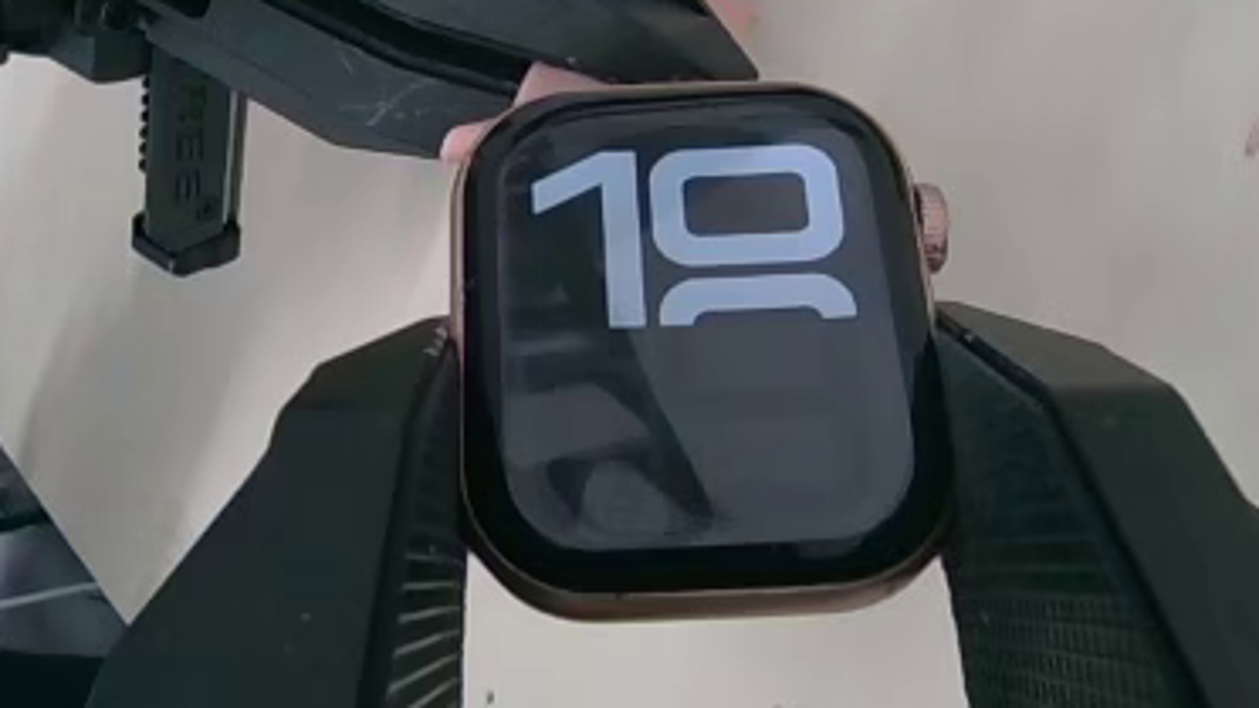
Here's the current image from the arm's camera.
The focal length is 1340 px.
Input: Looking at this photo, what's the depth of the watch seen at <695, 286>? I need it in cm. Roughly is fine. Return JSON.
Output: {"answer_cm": 10}
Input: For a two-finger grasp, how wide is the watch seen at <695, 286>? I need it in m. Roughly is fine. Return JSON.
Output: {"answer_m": 0.03}
